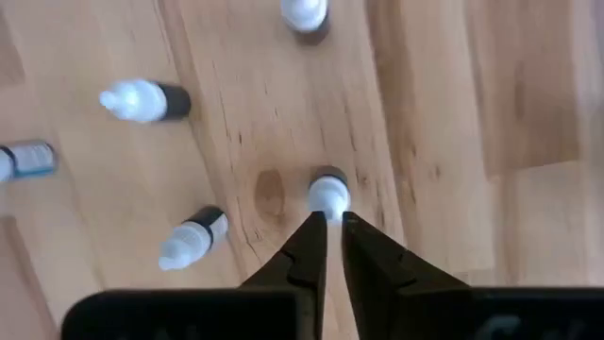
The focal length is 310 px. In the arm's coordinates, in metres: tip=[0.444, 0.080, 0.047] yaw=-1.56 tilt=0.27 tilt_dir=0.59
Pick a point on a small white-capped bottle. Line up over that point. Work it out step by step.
Small white-capped bottle: at (328, 193)
Where the gripper would land: (341, 200)
Offset right in the picture ≈ -0.005 m
Offset up in the picture ≈ 0.003 m
Picture right, in the arm's axes = (cos(yaw), sin(yaw)) = (cos(-1.56), sin(-1.56)) = (0.011, -1.000)
Picture up, in the arm's axes = (-sin(yaw), cos(yaw)) = (1.000, 0.011)
Move = offset right * picture right + offset up * picture up = -0.005 * (0.011, -1.000) + 0.003 * (1.000, 0.011) = (0.003, 0.005) m
Goal = tip + move = (0.444, 0.080) + (0.003, 0.005) = (0.447, 0.085) m
Length of the move = sqrt(0.003^2 + 0.005^2) = 0.006 m
Lined up to begin with (within 0.02 m)? 0.006 < 0.02, so yes
